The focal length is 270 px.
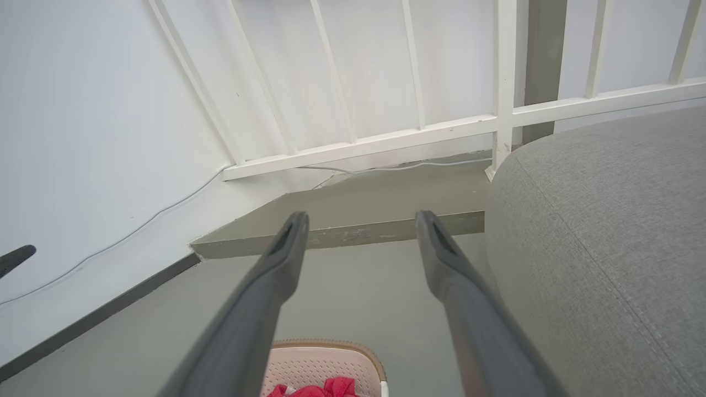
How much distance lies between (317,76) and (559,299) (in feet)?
2.911

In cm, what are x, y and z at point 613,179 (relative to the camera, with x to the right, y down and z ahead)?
(26.8, -1.7, 27.5)

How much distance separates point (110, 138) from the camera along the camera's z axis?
2.278ft

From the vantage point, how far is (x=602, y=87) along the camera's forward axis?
66.0 centimetres

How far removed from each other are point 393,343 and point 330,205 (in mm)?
467

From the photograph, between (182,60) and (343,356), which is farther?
(182,60)

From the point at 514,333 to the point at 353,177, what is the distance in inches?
37.75

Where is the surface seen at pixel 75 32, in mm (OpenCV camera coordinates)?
(-665, -384, 586)

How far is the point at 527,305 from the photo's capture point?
319mm

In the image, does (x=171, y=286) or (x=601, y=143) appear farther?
(x=171, y=286)

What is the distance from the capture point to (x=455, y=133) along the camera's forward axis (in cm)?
70.8

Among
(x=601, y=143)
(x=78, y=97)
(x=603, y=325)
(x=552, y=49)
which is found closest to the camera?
(x=603, y=325)

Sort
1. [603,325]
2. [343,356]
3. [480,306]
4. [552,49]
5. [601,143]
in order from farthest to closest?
1. [552,49]
2. [343,356]
3. [601,143]
4. [603,325]
5. [480,306]

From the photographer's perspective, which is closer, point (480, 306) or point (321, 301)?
point (480, 306)

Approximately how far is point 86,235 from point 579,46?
147.1 cm

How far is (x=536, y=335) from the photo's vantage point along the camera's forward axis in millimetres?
294

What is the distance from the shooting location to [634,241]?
8.67 inches

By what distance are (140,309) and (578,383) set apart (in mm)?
1070

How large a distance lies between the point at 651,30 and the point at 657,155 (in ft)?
1.929

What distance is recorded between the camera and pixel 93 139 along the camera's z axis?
67.5 centimetres

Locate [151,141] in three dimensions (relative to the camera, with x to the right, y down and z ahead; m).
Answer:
(-0.585, -0.153, 0.751)

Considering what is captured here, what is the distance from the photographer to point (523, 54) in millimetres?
815

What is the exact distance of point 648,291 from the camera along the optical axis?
7.56 inches
